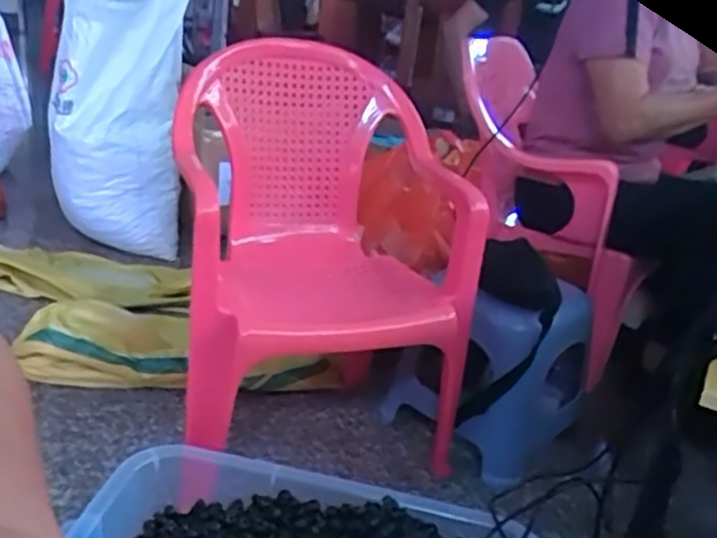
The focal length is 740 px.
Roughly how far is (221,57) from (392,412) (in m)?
0.757

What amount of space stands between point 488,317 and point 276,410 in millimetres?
461

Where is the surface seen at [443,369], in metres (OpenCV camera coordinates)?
(0.157, 0.185, 1.359)

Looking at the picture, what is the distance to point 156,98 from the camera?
2.182 meters

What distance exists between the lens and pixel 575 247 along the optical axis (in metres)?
1.684

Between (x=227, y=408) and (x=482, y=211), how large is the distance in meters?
0.558

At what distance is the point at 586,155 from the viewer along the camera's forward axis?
69.35 inches

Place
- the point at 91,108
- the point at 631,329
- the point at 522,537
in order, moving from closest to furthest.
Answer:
the point at 522,537 → the point at 631,329 → the point at 91,108

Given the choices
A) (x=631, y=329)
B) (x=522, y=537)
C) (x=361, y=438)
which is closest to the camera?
(x=522, y=537)

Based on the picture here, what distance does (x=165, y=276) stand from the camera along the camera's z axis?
2.014 m

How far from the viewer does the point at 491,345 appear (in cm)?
131.6

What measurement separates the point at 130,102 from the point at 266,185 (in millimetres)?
883

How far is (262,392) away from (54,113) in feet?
3.611

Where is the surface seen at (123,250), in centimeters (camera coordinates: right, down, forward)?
(-70.1, -5.4, 220.5)

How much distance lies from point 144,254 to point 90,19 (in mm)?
684

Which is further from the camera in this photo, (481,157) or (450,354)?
(481,157)

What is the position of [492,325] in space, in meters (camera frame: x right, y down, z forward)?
(0.240, 0.101, 1.324)

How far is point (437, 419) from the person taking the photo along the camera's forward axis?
1372 millimetres

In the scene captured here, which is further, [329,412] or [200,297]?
[329,412]

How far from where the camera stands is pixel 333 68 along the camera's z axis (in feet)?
4.735

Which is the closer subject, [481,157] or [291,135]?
[291,135]

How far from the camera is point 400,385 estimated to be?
1476mm

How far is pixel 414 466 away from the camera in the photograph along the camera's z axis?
1353 mm
